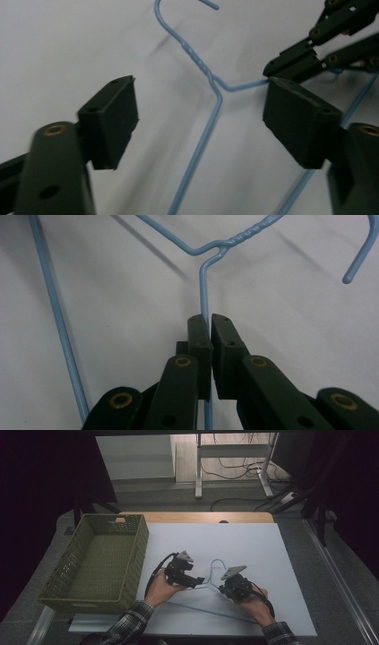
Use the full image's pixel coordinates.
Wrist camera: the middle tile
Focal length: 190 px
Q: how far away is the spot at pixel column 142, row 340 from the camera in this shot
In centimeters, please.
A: 12.9 cm or so.
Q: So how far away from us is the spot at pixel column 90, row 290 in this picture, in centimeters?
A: 13.8 cm, roughly.
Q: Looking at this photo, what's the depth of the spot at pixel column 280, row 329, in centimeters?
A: Maybe 13.0 cm.
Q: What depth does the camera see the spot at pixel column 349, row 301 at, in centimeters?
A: Somewhere near 13.7 cm.
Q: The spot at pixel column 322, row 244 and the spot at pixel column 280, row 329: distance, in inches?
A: I get 3.2 in.
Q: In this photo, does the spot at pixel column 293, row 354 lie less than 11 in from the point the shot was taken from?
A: Yes
